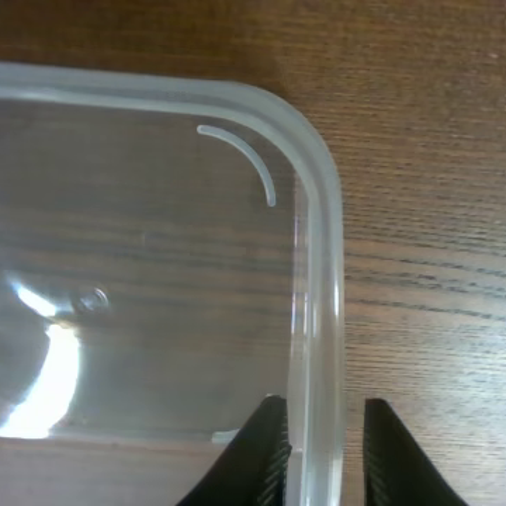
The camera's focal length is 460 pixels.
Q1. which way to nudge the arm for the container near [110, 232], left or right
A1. Left.

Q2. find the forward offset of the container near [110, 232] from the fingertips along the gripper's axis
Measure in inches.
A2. Around 3.8 in.

